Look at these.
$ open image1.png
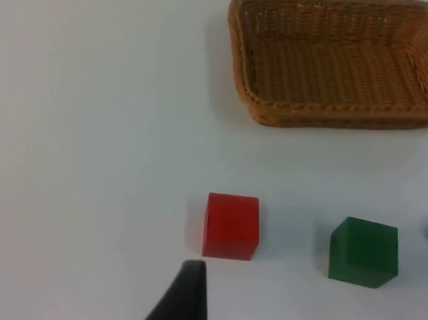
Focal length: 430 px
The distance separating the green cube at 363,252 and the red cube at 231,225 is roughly 0.126 m.
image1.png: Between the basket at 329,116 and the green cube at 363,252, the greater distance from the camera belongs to the basket.
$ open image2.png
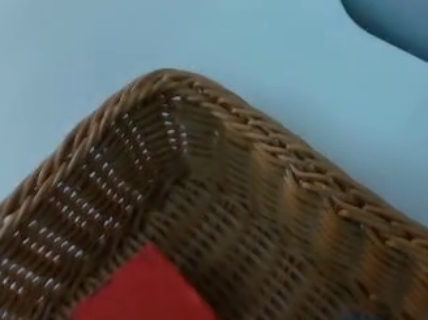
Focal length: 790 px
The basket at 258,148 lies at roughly 0.382 m from the camera.
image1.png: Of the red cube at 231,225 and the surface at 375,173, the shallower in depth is the red cube at 231,225.
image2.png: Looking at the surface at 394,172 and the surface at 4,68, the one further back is the surface at 4,68.
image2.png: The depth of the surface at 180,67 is 0.475 m.
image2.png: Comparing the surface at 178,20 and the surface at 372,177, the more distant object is the surface at 178,20.
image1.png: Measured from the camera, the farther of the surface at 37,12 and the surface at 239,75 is the surface at 37,12.
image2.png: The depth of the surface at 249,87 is 0.460 m.
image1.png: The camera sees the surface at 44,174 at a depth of 0.460 m.
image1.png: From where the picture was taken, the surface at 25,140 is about 0.480 m away.
